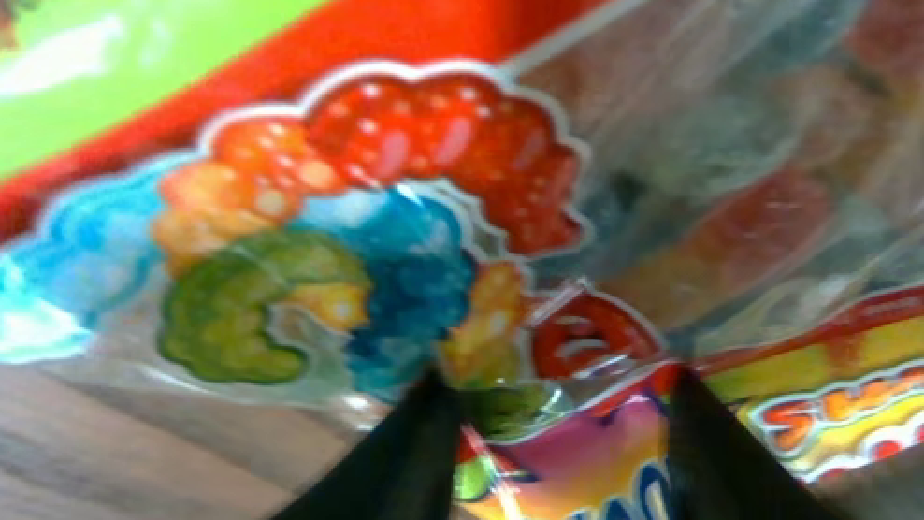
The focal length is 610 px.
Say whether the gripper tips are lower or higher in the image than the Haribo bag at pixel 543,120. The gripper tips are lower in the image.
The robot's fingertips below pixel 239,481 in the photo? No.
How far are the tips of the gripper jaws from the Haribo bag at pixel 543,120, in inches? Around 1.9 in to the Haribo bag at pixel 543,120.
